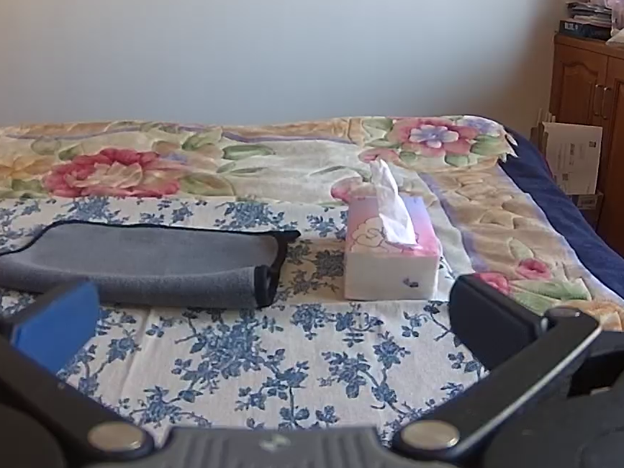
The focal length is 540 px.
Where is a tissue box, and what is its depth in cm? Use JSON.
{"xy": [378, 268], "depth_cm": 48.9}
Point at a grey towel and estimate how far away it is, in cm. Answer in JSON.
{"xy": [170, 279], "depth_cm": 48.0}
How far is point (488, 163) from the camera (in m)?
0.97
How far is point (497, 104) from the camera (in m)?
1.86
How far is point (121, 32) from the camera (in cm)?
184.6
